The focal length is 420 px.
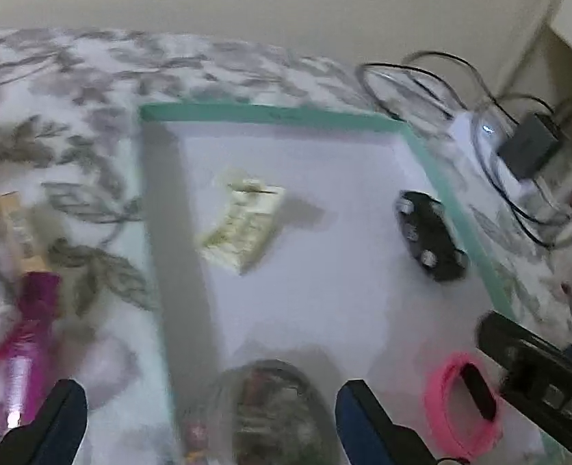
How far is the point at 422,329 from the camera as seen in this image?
0.858 ft

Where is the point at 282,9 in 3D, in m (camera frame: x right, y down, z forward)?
(0.006, -0.262, 0.448)

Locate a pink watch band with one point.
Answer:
[463, 409]

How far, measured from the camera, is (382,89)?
0.46 m

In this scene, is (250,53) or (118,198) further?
(250,53)

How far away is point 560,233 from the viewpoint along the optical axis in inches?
15.01

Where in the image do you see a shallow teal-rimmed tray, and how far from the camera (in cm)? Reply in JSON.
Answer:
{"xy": [443, 189], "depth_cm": 32.4}

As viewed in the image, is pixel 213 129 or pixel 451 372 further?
pixel 213 129

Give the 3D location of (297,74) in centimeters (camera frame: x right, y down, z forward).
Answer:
(1.6, -16.4, 41.8)

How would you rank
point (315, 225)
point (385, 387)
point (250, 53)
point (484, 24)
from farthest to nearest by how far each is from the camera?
point (484, 24)
point (250, 53)
point (315, 225)
point (385, 387)

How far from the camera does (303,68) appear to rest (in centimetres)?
43.1

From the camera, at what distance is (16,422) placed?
5.74 inches

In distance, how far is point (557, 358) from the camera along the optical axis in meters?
0.11

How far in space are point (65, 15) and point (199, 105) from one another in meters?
0.26

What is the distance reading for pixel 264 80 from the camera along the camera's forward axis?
0.39 meters

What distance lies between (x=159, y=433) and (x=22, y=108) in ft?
0.88

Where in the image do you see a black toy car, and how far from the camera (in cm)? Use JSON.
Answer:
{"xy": [428, 233], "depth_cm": 28.1}

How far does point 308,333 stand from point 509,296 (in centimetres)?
19.8

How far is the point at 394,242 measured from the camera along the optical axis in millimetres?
302

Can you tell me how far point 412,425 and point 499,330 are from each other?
0.282 ft
